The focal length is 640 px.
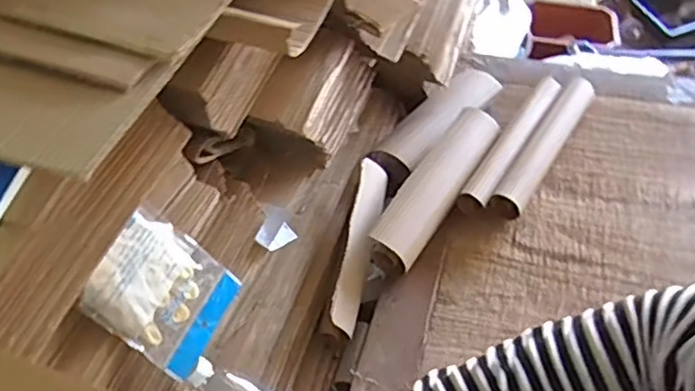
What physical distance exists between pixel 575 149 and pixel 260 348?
704 millimetres

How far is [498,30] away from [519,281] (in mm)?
1162

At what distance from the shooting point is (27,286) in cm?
59.0

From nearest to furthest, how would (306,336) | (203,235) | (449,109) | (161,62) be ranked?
(161,62), (203,235), (306,336), (449,109)

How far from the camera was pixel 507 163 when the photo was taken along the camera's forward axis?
1073 mm

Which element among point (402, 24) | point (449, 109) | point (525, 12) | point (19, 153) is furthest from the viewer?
point (525, 12)

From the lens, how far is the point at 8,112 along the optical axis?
60.2cm

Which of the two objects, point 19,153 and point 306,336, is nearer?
point 19,153

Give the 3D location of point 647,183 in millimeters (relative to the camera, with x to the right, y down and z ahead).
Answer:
(531, -21, 1136)

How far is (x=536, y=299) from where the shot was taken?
38.45 inches

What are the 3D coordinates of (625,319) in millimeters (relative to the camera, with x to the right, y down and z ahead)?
(157, 70, 362)

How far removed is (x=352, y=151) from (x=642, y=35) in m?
1.92

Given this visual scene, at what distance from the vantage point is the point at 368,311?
3.255 ft

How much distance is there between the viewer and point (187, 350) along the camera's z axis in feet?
2.49

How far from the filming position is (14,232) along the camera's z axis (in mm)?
569

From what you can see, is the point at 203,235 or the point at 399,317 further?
the point at 399,317

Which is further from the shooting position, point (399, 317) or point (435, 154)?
point (435, 154)

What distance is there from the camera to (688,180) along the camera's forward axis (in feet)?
3.72

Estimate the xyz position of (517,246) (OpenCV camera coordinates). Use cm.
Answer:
(27.9, 8.3, 105.3)

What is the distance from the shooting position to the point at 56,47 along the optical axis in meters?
0.66

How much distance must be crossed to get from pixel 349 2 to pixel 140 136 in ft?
1.41

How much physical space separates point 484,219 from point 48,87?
27.83 inches

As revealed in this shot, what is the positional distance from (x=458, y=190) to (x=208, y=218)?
45.0 cm
